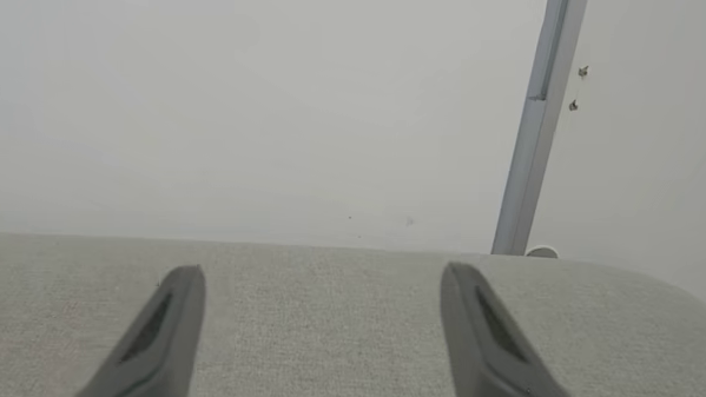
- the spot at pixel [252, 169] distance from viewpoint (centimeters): 61
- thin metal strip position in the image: [558, 31]
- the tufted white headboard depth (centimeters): no tufted white headboard in this image
